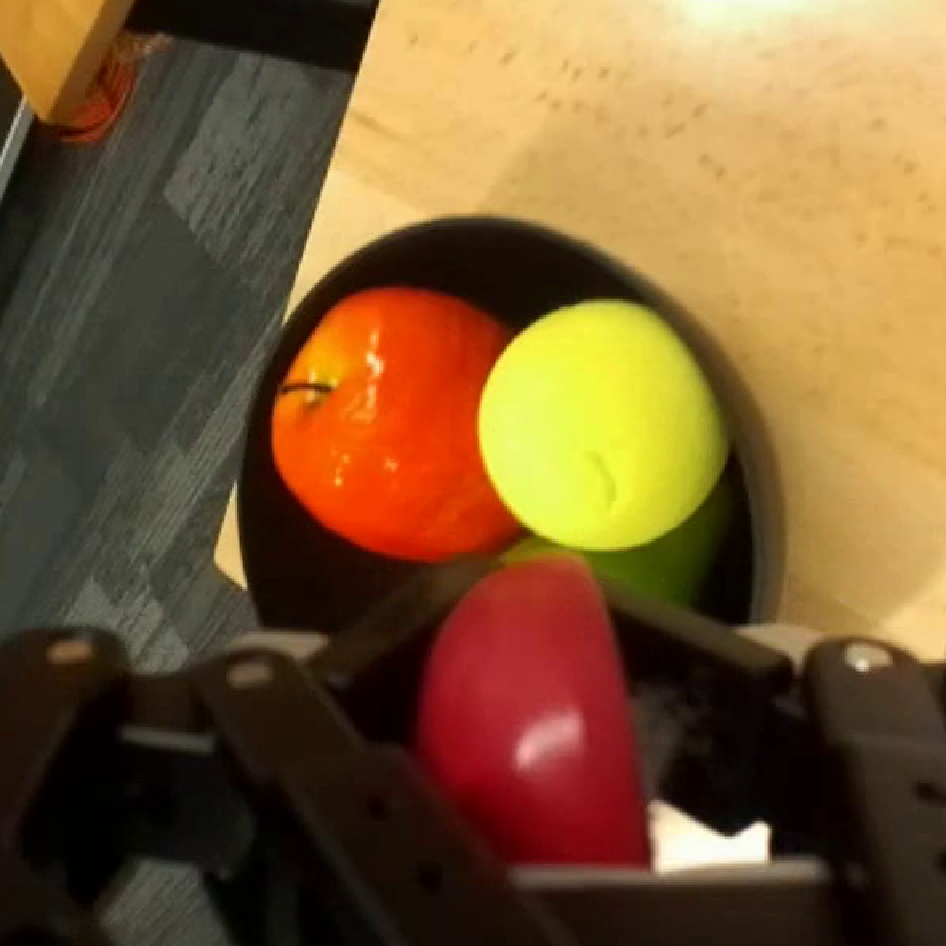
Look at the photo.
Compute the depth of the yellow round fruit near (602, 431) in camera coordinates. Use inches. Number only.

10.4

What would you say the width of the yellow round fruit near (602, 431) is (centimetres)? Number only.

5.3

